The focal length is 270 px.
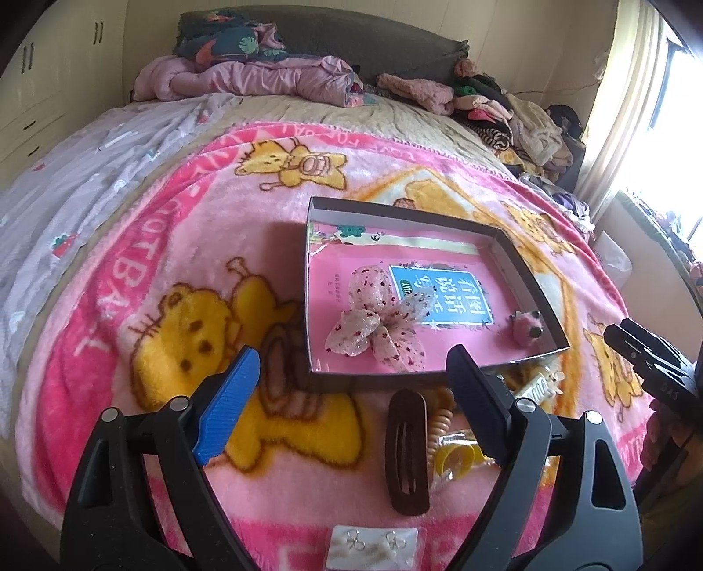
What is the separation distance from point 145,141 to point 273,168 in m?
0.43

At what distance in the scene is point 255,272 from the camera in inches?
10.50

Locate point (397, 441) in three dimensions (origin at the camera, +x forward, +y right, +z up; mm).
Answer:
(178, 36, -122)

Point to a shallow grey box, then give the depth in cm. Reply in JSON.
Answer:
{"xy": [534, 281], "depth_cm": 31.5}

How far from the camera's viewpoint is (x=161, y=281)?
0.788ft

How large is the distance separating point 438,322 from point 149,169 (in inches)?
22.53

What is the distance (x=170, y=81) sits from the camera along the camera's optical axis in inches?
32.59

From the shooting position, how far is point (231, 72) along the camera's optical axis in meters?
0.87

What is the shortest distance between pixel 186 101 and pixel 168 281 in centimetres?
101.3

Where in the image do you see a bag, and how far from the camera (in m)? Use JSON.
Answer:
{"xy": [457, 455], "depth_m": 0.171}

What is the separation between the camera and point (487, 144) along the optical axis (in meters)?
1.33

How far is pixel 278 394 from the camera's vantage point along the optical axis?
19.3 centimetres

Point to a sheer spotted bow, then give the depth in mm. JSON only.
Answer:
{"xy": [378, 323], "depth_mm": 229}

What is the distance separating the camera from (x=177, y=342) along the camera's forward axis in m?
0.20

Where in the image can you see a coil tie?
(440, 424)

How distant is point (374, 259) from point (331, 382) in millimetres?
174

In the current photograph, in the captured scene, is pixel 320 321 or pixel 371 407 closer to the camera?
pixel 371 407

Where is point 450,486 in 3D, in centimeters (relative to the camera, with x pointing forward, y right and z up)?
(16.5, 8.2, -17.2)

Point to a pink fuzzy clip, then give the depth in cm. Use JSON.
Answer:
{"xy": [527, 330], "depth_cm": 26.1}

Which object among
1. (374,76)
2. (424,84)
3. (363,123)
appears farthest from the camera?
(374,76)

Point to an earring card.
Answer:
(374, 545)

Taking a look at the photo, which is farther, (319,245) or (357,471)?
(319,245)

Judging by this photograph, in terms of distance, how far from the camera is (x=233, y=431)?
0.534 ft
